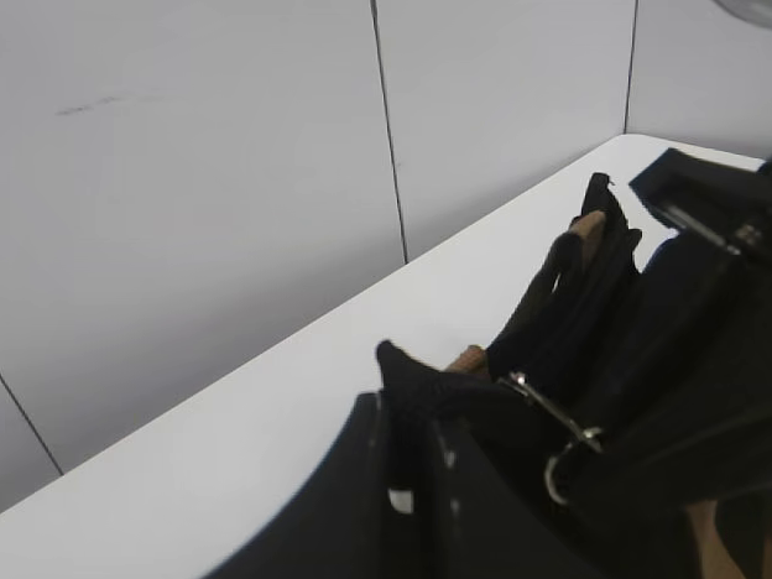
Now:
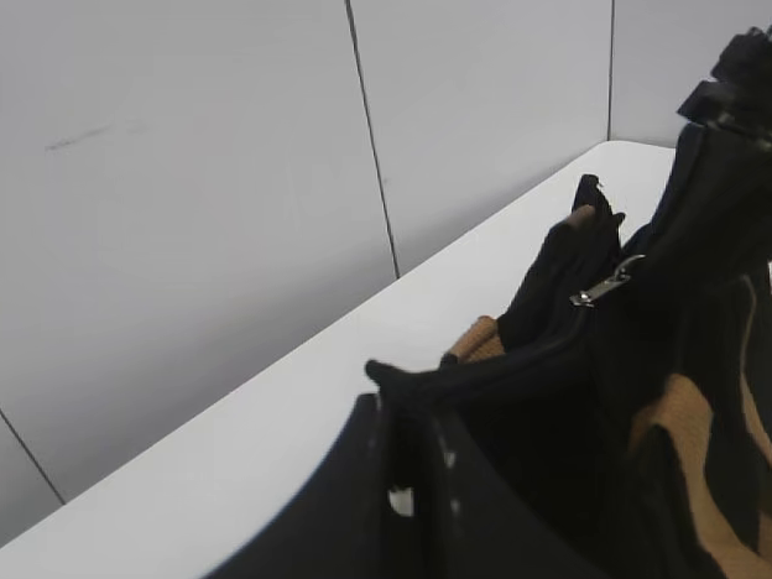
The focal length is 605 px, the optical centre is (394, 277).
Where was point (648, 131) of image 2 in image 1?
[667, 126]
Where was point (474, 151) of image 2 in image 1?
[489, 138]
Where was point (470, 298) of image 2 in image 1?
[479, 287]
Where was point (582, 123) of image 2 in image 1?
[599, 114]
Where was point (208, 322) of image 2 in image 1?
[213, 299]
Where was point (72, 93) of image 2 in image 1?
[84, 58]
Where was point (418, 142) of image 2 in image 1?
[433, 126]
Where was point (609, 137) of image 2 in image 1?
[626, 130]
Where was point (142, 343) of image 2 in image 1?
[146, 317]
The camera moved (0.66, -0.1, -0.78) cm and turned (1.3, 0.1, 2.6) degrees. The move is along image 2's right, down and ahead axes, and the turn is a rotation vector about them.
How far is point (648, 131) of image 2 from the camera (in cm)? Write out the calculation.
Match in image 1: (667, 126)
Lens distortion: small
Without the rotation = (667, 126) rotated by (-1.3, -0.1, -2.6) degrees = (657, 129)
Disparity in x = 657 - 648 = 9 px, too small to triangulate
Depth ≈ 77.7 cm
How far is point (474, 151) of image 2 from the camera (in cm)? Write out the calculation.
Match in image 1: (489, 138)
Lens distortion: small
Without the rotation = (489, 138) rotated by (-1.3, -0.1, -2.6) degrees = (481, 148)
Disparity in x = 481 - 474 = 7 px, too small to triangulate
Depth ≈ 67.2 cm
